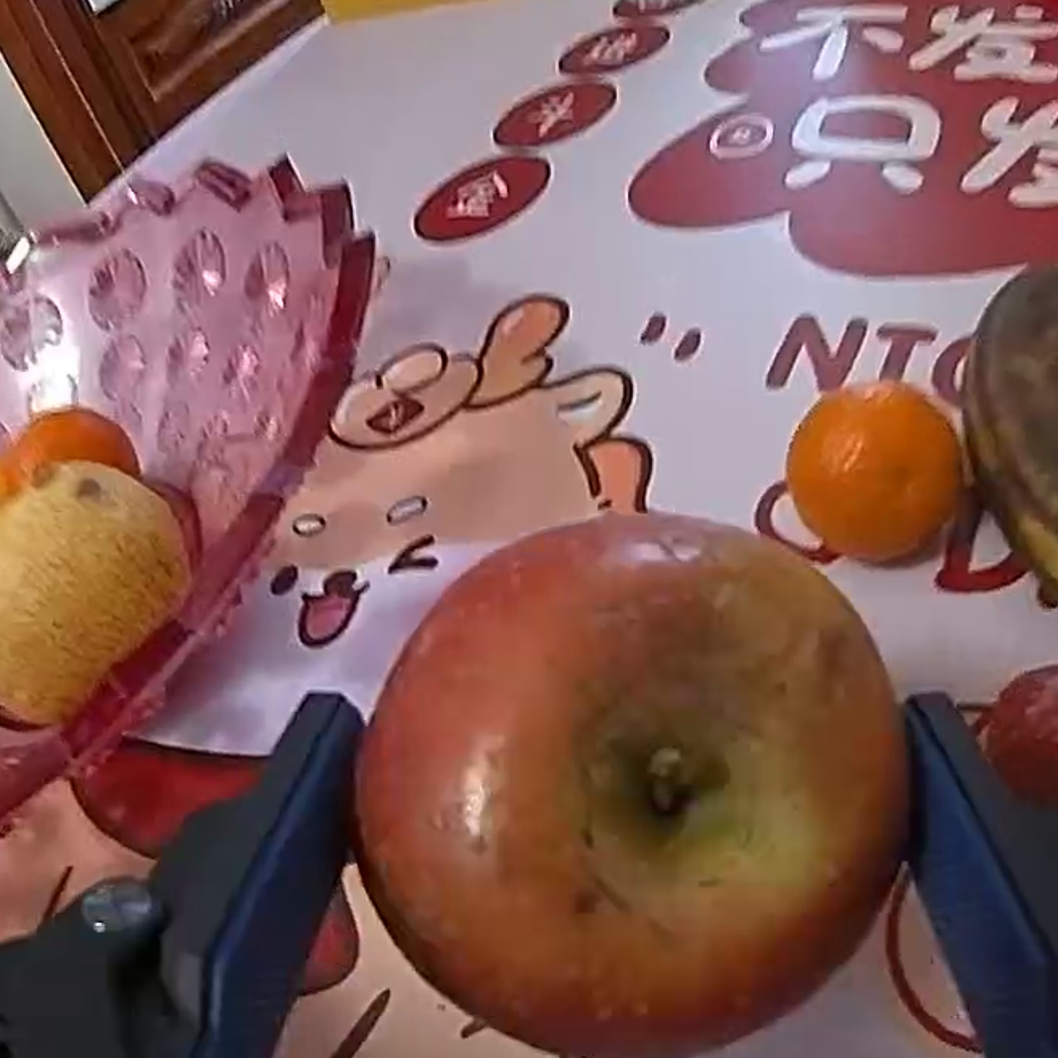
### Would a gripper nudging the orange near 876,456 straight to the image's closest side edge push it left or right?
right

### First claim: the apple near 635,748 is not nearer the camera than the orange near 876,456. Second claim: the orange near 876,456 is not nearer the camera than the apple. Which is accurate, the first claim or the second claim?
the second claim

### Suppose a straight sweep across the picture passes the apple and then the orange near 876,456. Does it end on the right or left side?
right

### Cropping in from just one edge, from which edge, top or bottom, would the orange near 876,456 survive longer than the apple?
bottom

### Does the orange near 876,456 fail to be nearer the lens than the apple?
yes

